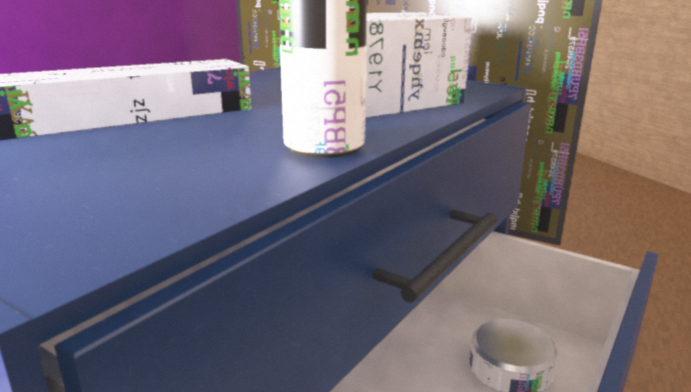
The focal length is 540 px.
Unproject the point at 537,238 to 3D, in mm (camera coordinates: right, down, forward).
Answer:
(305, 67, 836)

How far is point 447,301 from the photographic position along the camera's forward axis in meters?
0.664

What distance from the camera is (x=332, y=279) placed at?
1.006 feet

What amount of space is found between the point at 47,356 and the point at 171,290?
53 mm

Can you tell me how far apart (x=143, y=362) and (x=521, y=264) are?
49.3 centimetres

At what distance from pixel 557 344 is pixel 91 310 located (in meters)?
0.519

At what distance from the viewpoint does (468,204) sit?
0.468 m

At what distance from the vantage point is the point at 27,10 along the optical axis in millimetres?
720

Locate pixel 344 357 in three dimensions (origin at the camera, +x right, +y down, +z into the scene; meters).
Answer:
(-0.001, 0.102, 0.339)

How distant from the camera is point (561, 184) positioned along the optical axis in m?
0.790

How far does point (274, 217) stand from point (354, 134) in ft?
0.309

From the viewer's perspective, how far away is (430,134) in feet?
1.314

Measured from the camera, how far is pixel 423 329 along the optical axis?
0.611 metres

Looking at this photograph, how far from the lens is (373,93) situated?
1.427 ft

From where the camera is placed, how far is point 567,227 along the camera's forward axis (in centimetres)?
264.0

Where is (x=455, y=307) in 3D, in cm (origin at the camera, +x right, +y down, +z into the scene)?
(13.5, 13.6, 65.2)
